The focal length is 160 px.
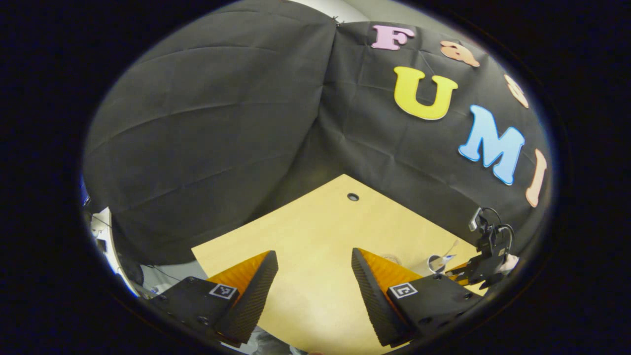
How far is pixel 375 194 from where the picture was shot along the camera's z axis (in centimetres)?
79.4

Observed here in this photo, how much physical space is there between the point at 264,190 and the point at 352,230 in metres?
0.711

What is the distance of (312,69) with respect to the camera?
0.781 meters

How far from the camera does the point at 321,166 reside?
111.7 cm

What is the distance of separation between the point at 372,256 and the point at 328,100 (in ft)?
3.435

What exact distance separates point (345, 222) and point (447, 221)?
650mm

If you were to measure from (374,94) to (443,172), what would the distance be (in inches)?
24.79

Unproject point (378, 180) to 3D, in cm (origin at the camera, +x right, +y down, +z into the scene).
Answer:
(37.6, -0.6, 90.2)

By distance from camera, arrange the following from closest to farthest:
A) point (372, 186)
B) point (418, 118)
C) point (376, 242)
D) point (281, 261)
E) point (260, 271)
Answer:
point (260, 271) < point (281, 261) < point (376, 242) < point (418, 118) < point (372, 186)

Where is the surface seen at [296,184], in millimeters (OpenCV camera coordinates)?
(-165, 28, 1278)

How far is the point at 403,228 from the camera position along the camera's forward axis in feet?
1.908

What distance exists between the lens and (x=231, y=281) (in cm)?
7.3

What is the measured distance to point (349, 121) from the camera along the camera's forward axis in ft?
2.908

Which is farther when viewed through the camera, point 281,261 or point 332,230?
point 332,230

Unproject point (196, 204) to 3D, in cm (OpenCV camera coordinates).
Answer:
(-65.7, 14.4, 67.0)

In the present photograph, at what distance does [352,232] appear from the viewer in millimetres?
526

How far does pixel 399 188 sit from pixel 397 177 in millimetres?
75

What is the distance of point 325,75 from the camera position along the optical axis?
2.795 ft

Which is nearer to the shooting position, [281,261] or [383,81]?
[281,261]

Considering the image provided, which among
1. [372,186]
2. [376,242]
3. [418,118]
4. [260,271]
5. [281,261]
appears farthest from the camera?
[372,186]

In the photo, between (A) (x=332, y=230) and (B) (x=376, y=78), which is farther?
(B) (x=376, y=78)

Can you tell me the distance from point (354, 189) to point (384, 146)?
0.336 metres

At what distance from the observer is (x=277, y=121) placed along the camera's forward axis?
0.838 metres
